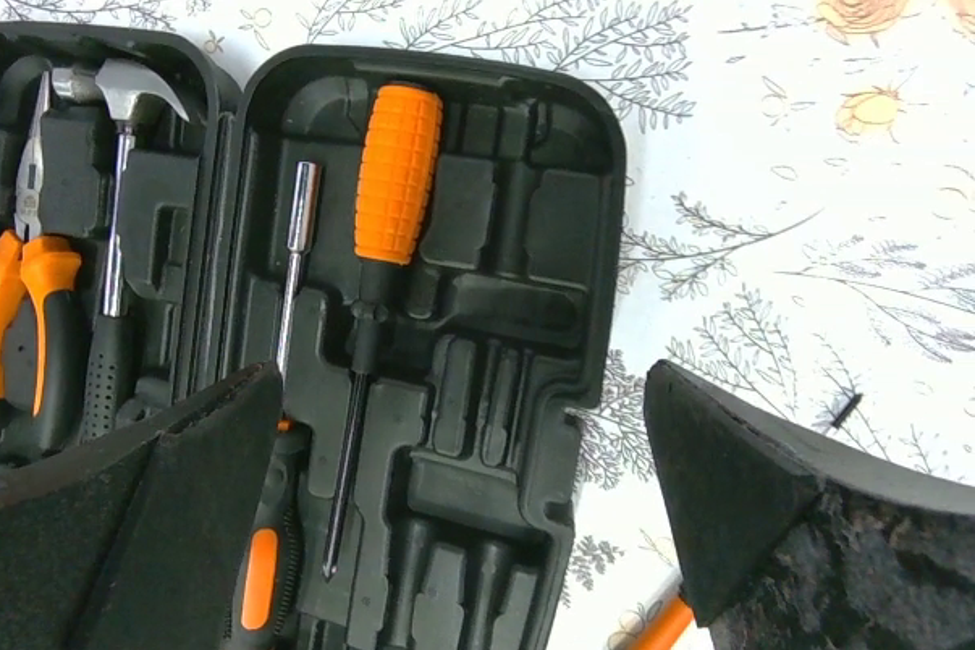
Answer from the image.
I need to move sideways to line up with the orange-handled pliers at [34, 265], and the move is 184 mm left.
To line up with the fat orange-handled screwdriver at [401, 144], the gripper must shift left.
Measured along the approach axis, the fingertips are short of the orange-handled pliers at [34, 265] by 101 mm.
